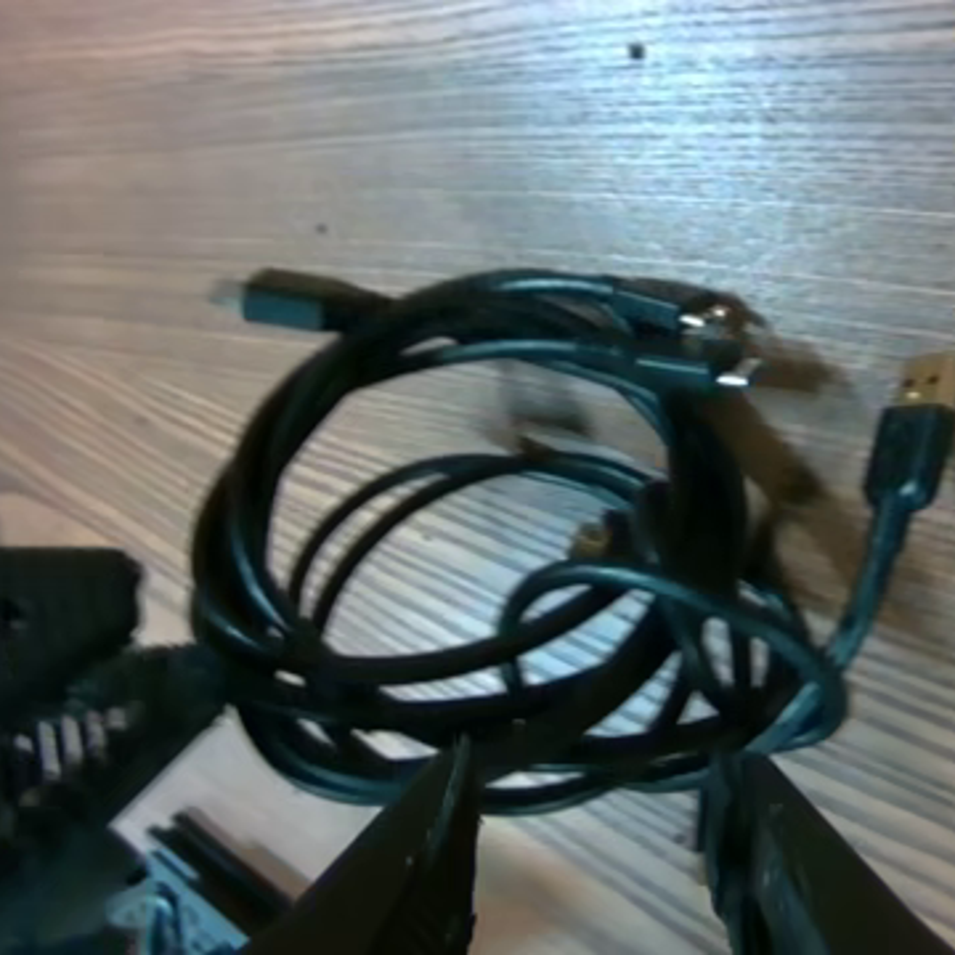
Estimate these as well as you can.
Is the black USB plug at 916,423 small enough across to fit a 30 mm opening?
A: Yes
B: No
A

